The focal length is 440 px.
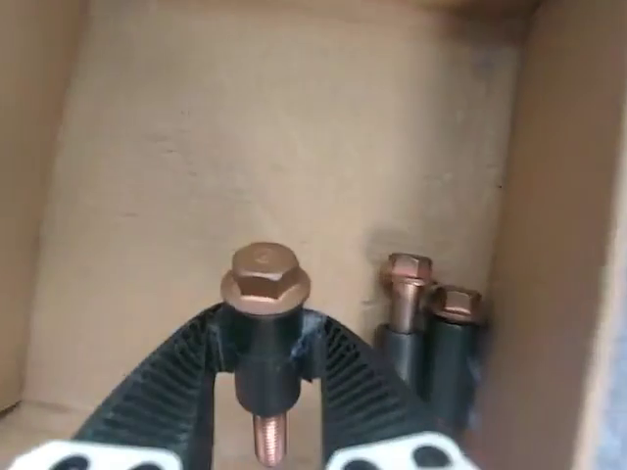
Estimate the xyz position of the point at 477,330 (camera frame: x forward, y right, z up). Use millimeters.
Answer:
(161, 62, -36)

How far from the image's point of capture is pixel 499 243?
170 millimetres

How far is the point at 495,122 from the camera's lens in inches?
6.80

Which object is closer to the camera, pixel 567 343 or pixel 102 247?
pixel 567 343

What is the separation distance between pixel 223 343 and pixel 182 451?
0.036 m

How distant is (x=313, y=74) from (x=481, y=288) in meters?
0.107

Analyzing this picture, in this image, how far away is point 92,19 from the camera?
18.4 cm

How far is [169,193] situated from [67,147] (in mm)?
46

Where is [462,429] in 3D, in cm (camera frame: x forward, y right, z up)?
(16.1, 5.6, -7.2)

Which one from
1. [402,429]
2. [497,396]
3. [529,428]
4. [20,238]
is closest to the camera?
[402,429]

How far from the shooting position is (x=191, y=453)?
0.256ft

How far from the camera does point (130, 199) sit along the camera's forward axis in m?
0.186

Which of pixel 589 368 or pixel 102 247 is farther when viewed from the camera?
pixel 102 247

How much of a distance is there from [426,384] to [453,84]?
0.375ft

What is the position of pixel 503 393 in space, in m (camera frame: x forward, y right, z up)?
(0.146, 0.064, -0.054)

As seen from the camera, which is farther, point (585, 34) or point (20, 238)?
point (20, 238)

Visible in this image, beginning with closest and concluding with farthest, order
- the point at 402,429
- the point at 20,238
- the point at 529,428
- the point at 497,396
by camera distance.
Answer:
the point at 402,429, the point at 529,428, the point at 497,396, the point at 20,238

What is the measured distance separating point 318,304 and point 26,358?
0.407 ft

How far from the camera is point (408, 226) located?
17.5 cm

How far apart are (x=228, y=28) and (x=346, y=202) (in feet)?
0.282

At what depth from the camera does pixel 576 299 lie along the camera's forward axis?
0.378 feet

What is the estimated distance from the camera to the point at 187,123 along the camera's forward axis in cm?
18.4

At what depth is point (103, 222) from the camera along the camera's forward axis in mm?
187
